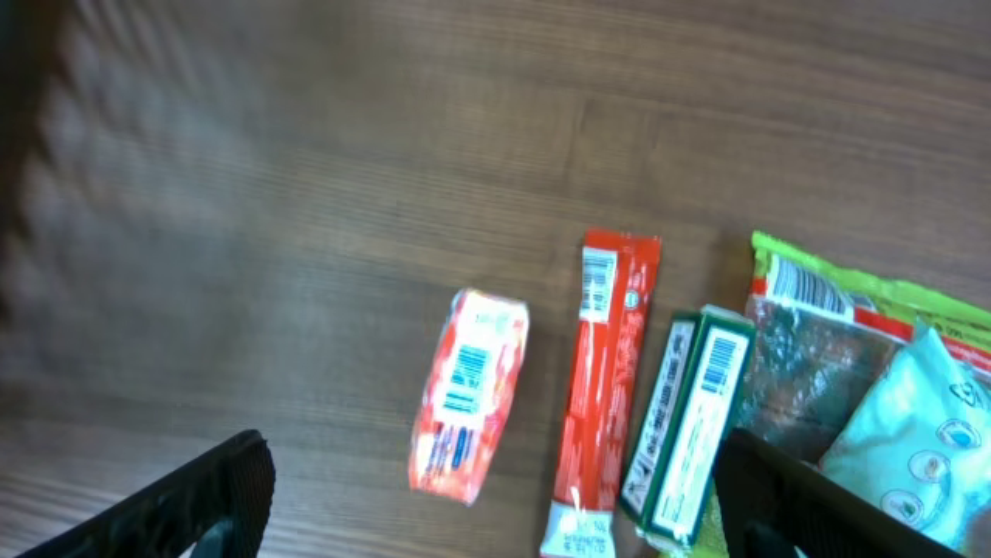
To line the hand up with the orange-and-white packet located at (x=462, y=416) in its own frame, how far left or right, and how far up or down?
Left by 1.1cm, then down by 4.8cm.

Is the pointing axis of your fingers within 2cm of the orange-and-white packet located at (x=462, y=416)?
No.

